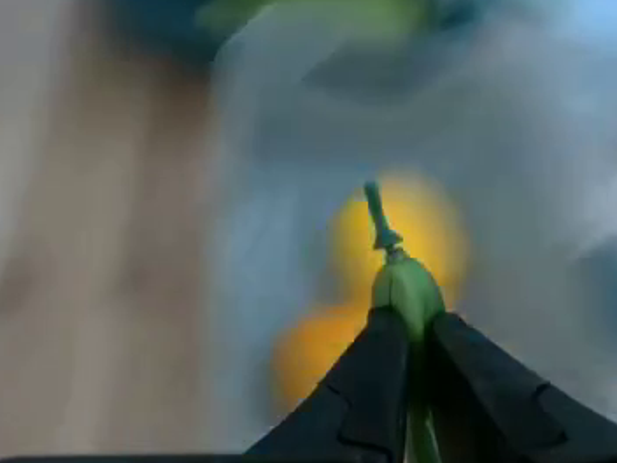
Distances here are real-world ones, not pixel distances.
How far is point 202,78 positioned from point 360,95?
0.087m

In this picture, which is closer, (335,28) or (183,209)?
(335,28)

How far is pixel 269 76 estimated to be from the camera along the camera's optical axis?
0.269m

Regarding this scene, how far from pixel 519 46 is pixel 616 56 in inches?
2.53

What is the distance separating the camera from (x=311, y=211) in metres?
0.287

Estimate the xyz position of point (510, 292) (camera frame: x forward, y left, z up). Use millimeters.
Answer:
(298, -109, -33)

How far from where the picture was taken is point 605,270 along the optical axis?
327 mm

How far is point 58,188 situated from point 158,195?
0.042 m

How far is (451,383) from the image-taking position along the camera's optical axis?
0.255 feet

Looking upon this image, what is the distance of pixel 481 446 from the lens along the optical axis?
65 millimetres

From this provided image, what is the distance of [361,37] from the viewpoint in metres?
0.255

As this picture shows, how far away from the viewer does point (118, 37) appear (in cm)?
30.6

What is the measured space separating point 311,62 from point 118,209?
110 mm

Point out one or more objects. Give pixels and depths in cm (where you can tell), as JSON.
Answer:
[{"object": "stem", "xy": [381, 223]}, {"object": "small green chilli", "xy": [405, 293], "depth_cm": 10.2}]

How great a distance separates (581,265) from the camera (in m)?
0.322

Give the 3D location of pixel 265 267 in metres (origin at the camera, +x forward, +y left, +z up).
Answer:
(0.266, 0.019, -0.017)

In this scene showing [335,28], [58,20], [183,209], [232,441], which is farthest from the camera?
[58,20]

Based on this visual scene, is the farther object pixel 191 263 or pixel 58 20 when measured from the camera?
pixel 58 20
